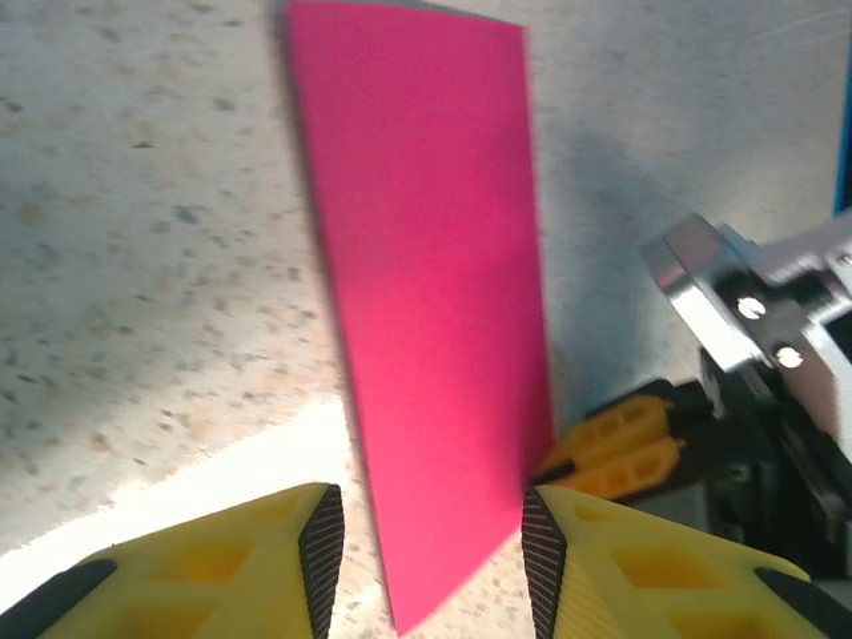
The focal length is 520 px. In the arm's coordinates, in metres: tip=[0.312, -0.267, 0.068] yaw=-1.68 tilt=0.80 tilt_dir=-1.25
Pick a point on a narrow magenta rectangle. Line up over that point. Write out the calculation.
Narrow magenta rectangle: at (426, 294)
Going straight down, the gripper lands at: (280, 421)
Error right in the image ~ 0.051 m
Error up in the image ~ 0.030 m
Image right, in the arm's axes = (cos(yaw), sin(yaw)) = (cos(-1.68), sin(-1.68)) = (-0.109, -0.994)
Image up, in the arm's axes = (-sin(yaw), cos(yaw)) = (0.994, -0.109)
Move = error right * image right + error up * image up = 0.051 * (-0.109, -0.994) + 0.030 * (0.994, -0.109) = (0.024, -0.054) m
Goal = tip + move = (0.312, -0.267) + (0.024, -0.054) = (0.336, -0.321) m
Length of the move = sqrt(0.024**2 + (-0.054)**2) = 0.059 m
Lined up already (within 0.02 m)? 0.059 >= 0.02, so no
